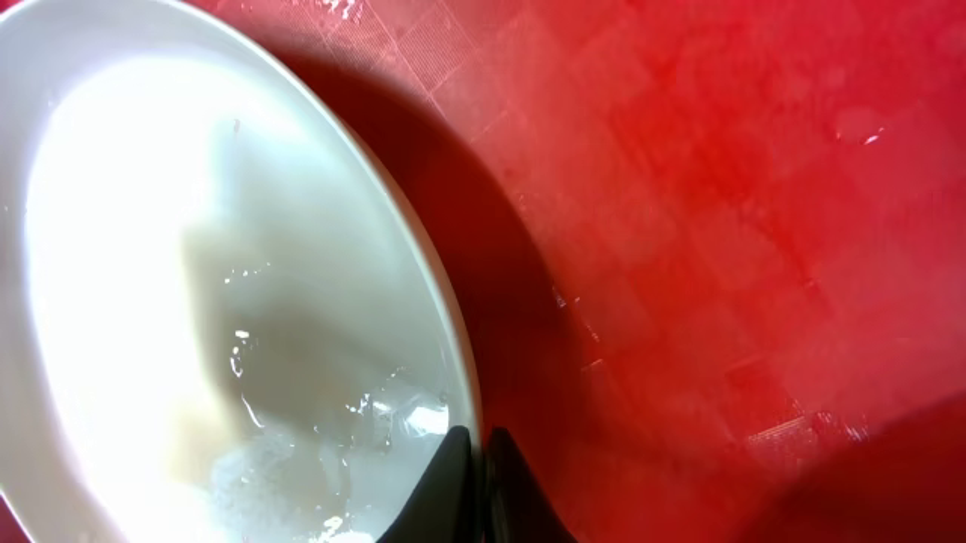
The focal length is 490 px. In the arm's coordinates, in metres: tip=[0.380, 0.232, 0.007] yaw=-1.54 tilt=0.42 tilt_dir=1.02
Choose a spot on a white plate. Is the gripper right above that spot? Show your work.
White plate: pixel (239, 386)
Spot straight below the gripper: (500, 416)
Offset right in the image ≈ -0.075 m
Offset up in the image ≈ -0.006 m, after correcting for the viewing angle (in raw pixels, the point is above the landing spot)
Image right, in the arm's axes = (cos(yaw), sin(yaw)) = (cos(-1.54), sin(-1.54)) = (0.031, -1.000)
Image up, in the arm's axes = (-sin(yaw), cos(yaw)) = (1.000, 0.031)
Move = offset right × image right + offset up × image up = -0.075 × (0.031, -1.000) + (-0.006) × (1.000, 0.031) = (-0.008, 0.075) m
Goal = tip + move = (0.380, 0.232) + (-0.008, 0.075) = (0.372, 0.307) m
Length of the move = √((-0.008)² + 0.075²) = 0.075 m
Lined up (within 0.02 m)? 0.075 ≥ 0.02, so no
